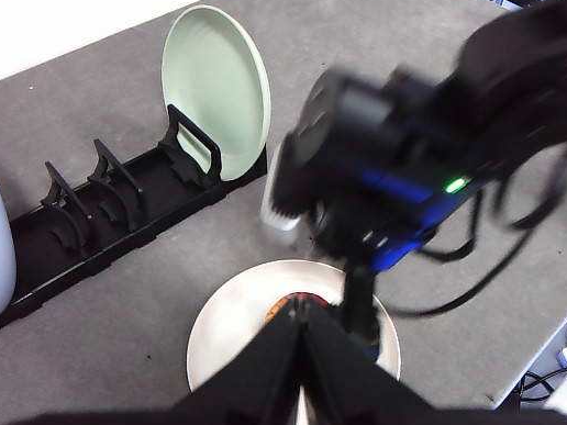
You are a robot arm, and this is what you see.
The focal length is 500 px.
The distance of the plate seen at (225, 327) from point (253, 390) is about 17.0 inches.
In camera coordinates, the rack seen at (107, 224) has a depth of 23.2 inches.
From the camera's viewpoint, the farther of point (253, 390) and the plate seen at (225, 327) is the plate seen at (225, 327).
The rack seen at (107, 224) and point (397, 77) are 16.7 inches apart.
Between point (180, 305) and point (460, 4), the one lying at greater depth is point (460, 4).
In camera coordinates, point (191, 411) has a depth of 3.0 inches.
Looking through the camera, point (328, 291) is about 21.4 inches away.
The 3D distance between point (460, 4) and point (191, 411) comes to 40.0 inches.
